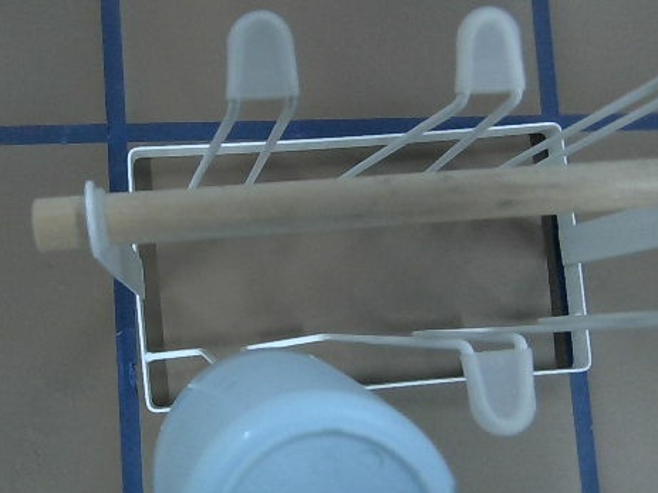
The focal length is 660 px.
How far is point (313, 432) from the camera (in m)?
0.129
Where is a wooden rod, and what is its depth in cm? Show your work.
Position in the image: (616, 185)
Opposite edges: (404, 174), (408, 222)
Size in the image = √((408 − 404)² + (222 − 174)²) = 48 px
Physical size ≈ 1.2 cm
Distance = focal length × physical size ÷ size in the image = 660 × 1.2 ÷ 48 = 16.5 cm
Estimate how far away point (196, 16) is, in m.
0.347
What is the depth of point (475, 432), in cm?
34.3
